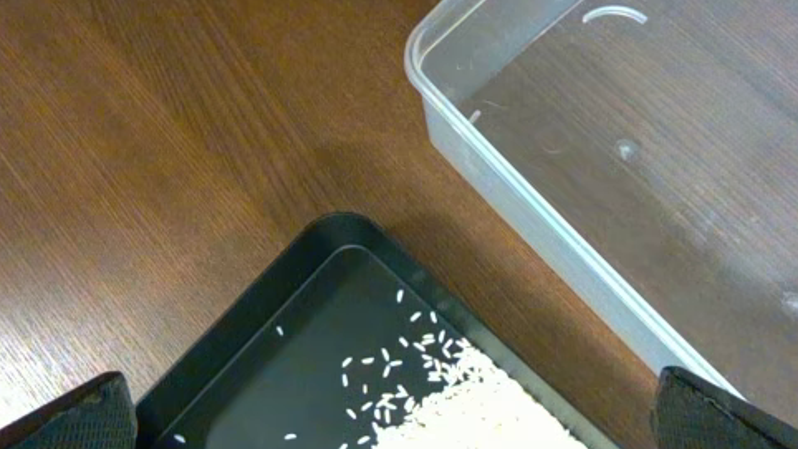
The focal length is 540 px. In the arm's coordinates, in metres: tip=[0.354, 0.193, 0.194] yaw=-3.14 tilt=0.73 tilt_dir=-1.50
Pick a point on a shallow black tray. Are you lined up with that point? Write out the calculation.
Shallow black tray: at (250, 390)
Going straight down, the gripper lands at: (416, 371)
Gap right in the image ≈ -0.089 m
Gap up in the image ≈ -0.011 m
Image right, in the arm's axes = (cos(yaw), sin(yaw)) = (cos(-3.14), sin(-3.14)) = (-1.000, -0.002)
Image up, in the arm's axes = (-sin(yaw), cos(yaw)) = (0.002, -1.000)
Move = gap right * image right + gap up * image up = -0.089 * (-1.000, -0.002) + (-0.011) * (0.002, -1.000) = (0.089, 0.011) m
Target = tip + move = (0.354, 0.193) + (0.089, 0.011) = (0.443, 0.204) m
Length of the move = sqrt(0.089^2 + 0.011^2) = 0.090 m
Lined up (within 0.02 m)? 0.090 >= 0.02, so no
